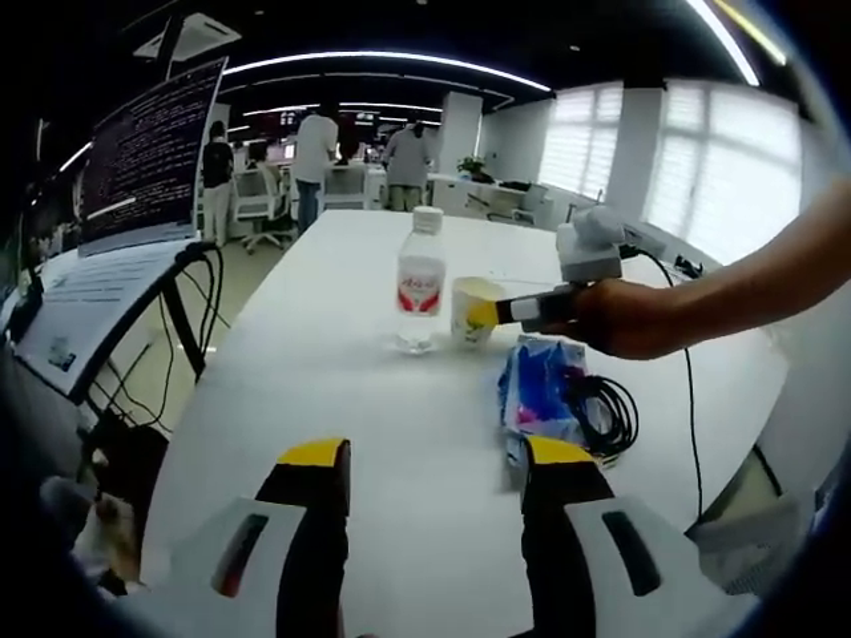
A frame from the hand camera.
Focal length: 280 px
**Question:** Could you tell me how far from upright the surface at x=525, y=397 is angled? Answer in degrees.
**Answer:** 85

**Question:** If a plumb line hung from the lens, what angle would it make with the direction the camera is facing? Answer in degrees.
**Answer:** 57

